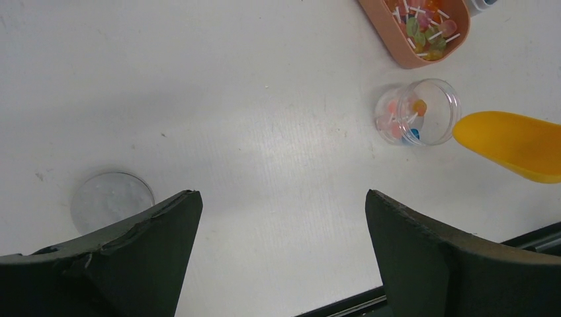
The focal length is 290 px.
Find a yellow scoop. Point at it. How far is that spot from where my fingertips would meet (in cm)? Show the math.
Where the fingertips would meet: pixel (281, 197), depth ≈ 14.9 cm
Yellow scoop: pixel (515, 139), depth ≈ 29.5 cm
Ahead = object depth - fingertip depth = 29.5 - 14.9 = 14.6 cm
Right of the fingertips ≈ 24.1 cm
Down from the fingertips ≈ -4.2 cm
Straight-line distance = √(ahead² + right² + down²) = √(14.6² + 24.1² + (-4.2)²) = 28.5 cm
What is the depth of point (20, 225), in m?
0.311
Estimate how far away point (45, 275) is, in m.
0.054
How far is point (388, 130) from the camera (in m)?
0.396
